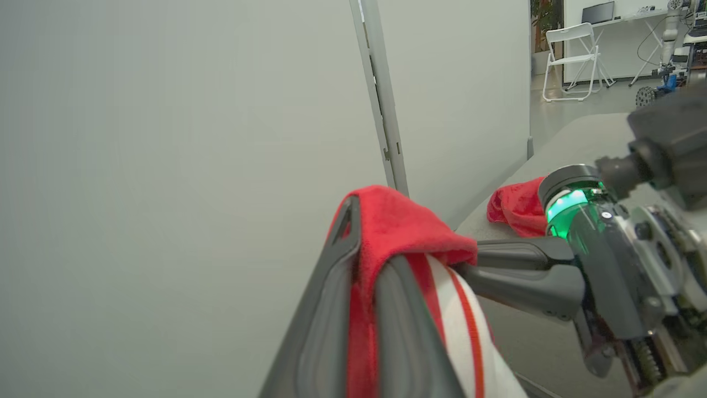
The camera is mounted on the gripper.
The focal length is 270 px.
Report the depth value at point (542, 86).
1) 85 inches 2) 56 inches 3) 129 inches 4) 197 inches
=> 3) 129 inches
How far back from the lens is point (412, 95)?
1) 31 inches 2) 16 inches
=> 1) 31 inches
the depth at point (396, 171)?
1) 8 inches 2) 16 inches 3) 32 inches
=> 3) 32 inches
I want the one farther from the camera, point (297, 276) or point (569, 62).
1) point (569, 62) 2) point (297, 276)
=> 1) point (569, 62)
What's the range from the camera to point (603, 61)?
1) 207 inches 2) 405 inches 3) 105 inches
=> 3) 105 inches
how far away is point (263, 182) from the camera in this shot
1) 23 inches 2) 34 inches 3) 76 inches 4) 51 inches
=> 1) 23 inches
Give an estimate of the distance between point (396, 171) and point (542, 86).
1) 143 inches 2) 68 inches
=> 1) 143 inches
